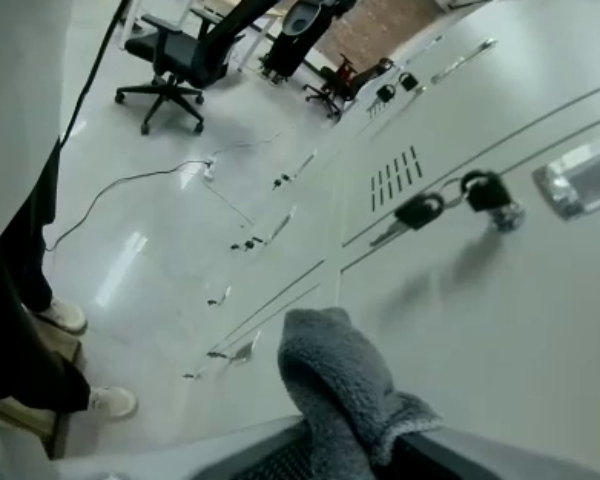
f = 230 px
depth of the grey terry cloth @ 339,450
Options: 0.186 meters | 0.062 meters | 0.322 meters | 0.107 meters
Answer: 0.062 meters
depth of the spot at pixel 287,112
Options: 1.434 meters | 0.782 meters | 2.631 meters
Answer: 2.631 meters
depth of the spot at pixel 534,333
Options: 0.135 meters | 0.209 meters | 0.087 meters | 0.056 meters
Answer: 0.056 meters
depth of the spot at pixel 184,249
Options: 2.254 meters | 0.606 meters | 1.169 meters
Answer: 1.169 meters
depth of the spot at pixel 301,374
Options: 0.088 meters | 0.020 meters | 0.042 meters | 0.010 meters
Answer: 0.088 meters
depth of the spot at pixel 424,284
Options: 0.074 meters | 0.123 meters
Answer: 0.123 meters
